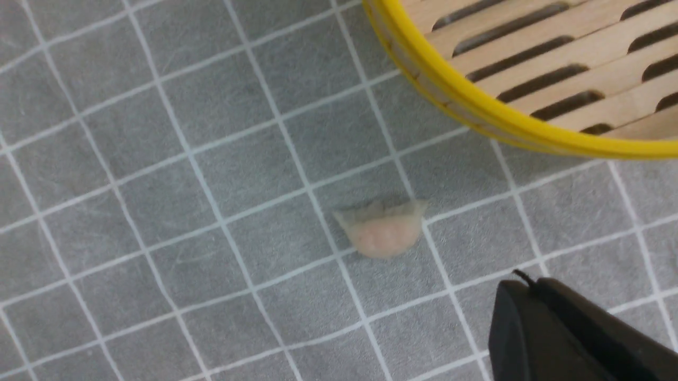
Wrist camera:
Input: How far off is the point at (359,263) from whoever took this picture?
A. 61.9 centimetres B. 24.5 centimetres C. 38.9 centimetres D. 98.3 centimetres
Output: B
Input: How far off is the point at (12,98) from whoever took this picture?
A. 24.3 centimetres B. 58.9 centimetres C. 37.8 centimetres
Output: A
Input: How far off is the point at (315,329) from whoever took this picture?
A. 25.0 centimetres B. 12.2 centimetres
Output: A
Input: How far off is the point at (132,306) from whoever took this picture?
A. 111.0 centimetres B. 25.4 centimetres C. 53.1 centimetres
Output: B
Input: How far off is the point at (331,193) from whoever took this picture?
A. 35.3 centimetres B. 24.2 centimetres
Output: B
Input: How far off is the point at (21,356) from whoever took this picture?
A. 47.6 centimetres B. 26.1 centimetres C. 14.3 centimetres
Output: B
